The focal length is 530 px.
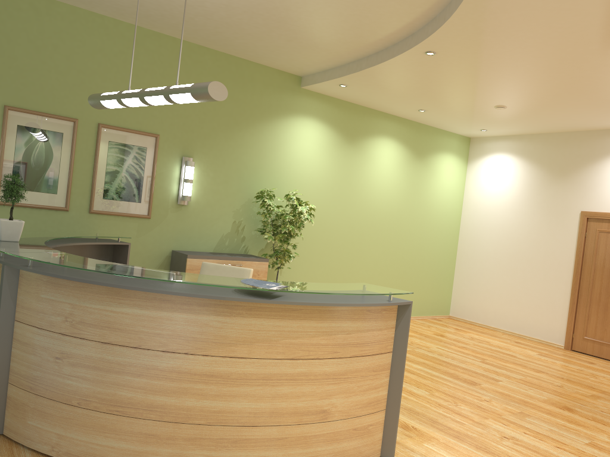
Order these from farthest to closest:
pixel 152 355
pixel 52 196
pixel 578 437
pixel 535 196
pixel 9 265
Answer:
pixel 535 196
pixel 52 196
pixel 578 437
pixel 9 265
pixel 152 355

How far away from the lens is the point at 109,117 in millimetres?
5888

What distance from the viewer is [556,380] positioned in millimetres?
6126

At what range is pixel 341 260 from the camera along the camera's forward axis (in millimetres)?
8091

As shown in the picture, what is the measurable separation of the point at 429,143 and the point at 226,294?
688cm

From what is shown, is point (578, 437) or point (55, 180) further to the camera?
point (55, 180)

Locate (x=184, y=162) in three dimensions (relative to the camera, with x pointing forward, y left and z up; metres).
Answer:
(6.42, 1.47, 0.81)

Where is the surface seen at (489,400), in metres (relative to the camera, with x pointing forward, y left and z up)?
(5.10, -1.78, -1.66)

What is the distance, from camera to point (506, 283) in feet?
29.3

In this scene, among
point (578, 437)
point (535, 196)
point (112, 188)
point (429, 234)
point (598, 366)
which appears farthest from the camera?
point (429, 234)

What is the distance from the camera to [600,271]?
25.4 feet

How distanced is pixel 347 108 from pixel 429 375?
162 inches

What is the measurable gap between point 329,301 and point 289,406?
65 cm

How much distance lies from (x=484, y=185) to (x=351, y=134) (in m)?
2.94

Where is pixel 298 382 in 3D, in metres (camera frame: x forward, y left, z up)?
(3.08, 0.04, -0.90)

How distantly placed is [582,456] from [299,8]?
446 cm

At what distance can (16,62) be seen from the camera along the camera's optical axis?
17.4ft

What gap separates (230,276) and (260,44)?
2.97 m

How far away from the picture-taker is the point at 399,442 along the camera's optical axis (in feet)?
12.6

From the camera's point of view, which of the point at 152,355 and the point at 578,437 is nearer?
the point at 152,355

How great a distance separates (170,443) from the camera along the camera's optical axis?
293 centimetres

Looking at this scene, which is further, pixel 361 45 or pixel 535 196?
pixel 535 196

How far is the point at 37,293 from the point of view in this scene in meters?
3.13
